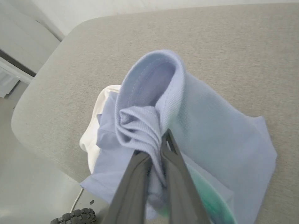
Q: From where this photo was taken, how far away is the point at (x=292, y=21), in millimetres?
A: 245
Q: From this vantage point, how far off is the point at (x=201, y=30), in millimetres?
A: 325
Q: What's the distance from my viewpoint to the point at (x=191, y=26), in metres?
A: 0.348
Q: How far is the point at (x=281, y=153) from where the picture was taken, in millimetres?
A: 166
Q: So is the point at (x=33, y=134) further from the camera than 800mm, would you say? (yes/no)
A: no
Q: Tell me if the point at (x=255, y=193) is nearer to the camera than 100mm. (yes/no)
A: no
